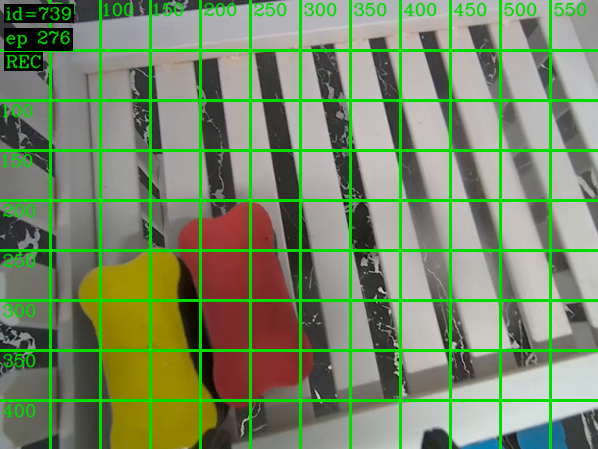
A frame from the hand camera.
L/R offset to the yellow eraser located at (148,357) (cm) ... 7 to the left
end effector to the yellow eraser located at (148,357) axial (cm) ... 3
